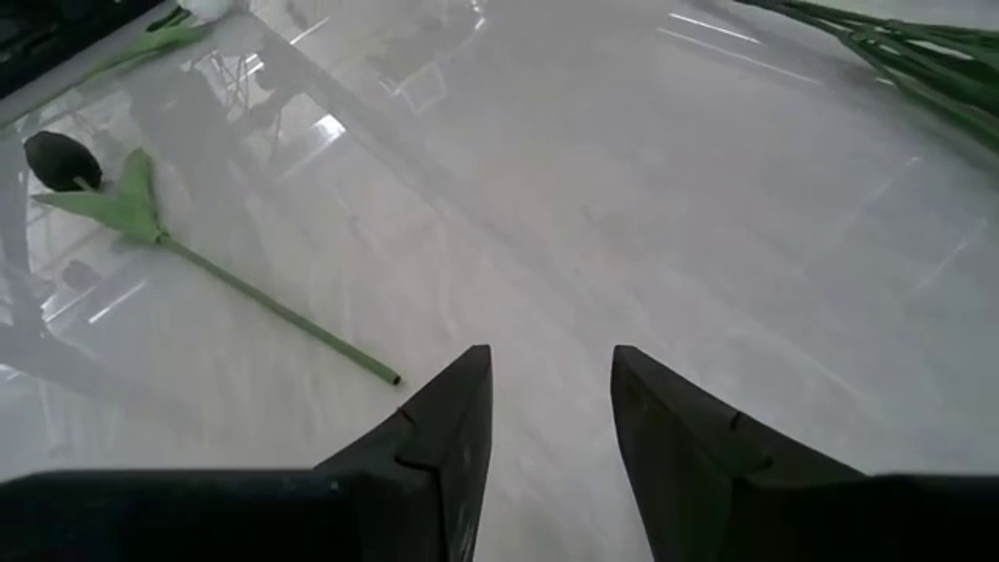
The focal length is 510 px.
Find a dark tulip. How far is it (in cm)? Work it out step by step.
Location: (60, 158)
Endpoints: (44, 183), (82, 144)
Apparent size = sqrt((82 - 44)^2 + (183 - 144)^2) = 54 px
Physical size ≈ 3.2 cm
Depth = focal length * physical size / apparent size = 510 * 3.2 / 54 = 30.2 cm
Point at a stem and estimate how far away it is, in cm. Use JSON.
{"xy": [167, 242], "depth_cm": 26.9}
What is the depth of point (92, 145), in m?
0.366
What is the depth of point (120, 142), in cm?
35.6
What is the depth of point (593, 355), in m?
0.165
